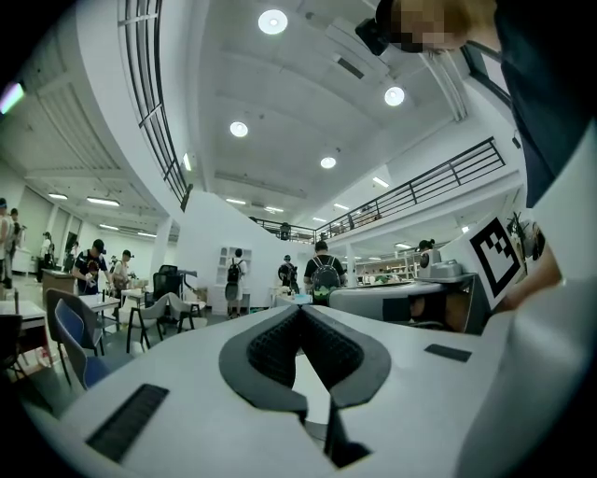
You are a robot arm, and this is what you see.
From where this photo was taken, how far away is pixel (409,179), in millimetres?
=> Its depth is about 3855 millimetres.
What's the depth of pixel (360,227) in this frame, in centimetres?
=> Maybe 508.8 centimetres.
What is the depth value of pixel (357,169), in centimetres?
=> Around 576.9 centimetres.
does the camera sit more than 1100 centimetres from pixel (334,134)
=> no
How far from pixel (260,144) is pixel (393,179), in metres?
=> It's about 5.362 metres.
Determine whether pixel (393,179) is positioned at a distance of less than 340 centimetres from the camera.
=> no
